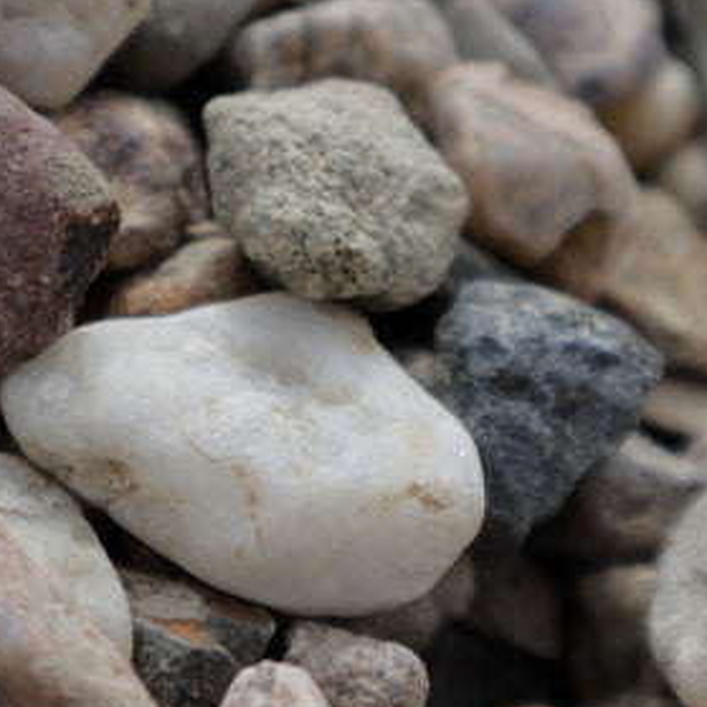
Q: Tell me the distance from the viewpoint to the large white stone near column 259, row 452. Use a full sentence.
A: The depth at the large white stone near column 259, row 452 is 12.7 centimeters.
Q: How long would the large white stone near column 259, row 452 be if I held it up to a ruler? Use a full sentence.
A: Along its longest axis, the large white stone near column 259, row 452 measures 3.1 centimeters.
